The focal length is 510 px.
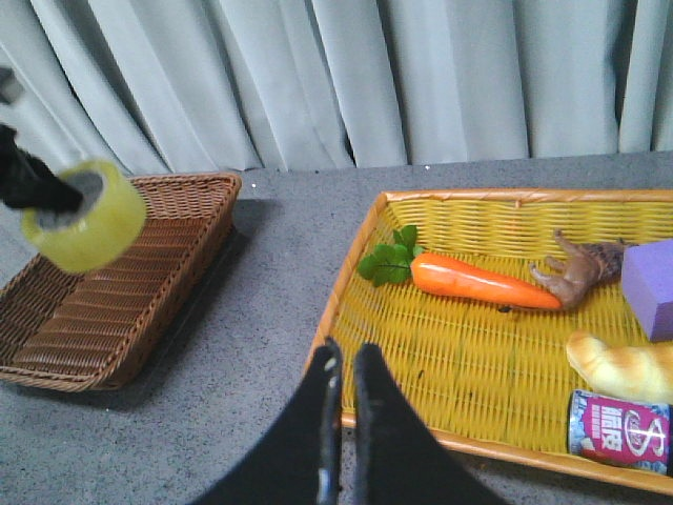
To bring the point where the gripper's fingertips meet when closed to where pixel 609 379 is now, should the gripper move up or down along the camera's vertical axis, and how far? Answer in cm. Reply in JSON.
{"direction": "down", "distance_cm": 7.0}

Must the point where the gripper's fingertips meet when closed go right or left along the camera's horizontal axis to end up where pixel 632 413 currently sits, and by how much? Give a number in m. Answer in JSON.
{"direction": "right", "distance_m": 0.193}

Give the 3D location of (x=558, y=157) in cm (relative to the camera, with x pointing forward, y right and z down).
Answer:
(66.6, 28.1, -10.8)

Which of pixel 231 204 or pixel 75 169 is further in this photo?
pixel 231 204

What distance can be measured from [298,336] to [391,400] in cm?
46.5

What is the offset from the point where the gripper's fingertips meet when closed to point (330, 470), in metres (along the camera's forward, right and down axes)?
(-0.048, -0.002, -0.001)

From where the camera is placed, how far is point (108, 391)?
545 millimetres

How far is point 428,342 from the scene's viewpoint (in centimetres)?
48.5

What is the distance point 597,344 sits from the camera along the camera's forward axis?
0.412m

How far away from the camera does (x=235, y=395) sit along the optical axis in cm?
50.6

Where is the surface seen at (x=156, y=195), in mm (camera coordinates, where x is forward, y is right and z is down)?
(747, -266, -67)

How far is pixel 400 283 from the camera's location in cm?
54.5

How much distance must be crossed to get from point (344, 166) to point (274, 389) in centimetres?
37.2

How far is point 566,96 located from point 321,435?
0.642 metres

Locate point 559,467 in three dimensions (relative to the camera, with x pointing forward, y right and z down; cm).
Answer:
(31.6, 13.4, 13.8)

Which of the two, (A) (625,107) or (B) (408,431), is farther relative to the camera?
(A) (625,107)

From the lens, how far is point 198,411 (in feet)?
1.642

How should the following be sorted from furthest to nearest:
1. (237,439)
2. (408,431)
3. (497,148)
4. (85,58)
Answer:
(85,58)
(497,148)
(237,439)
(408,431)

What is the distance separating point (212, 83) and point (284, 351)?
41.4 centimetres

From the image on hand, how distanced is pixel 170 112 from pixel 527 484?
0.674 m

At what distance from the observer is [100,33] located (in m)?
0.740

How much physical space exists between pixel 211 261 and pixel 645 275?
48.5 cm

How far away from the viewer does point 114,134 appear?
2.758 ft

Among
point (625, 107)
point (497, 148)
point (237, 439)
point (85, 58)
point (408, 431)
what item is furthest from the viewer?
point (85, 58)

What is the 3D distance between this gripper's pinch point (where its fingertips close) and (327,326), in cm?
34.6

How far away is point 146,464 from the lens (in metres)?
0.471

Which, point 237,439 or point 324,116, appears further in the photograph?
point 324,116
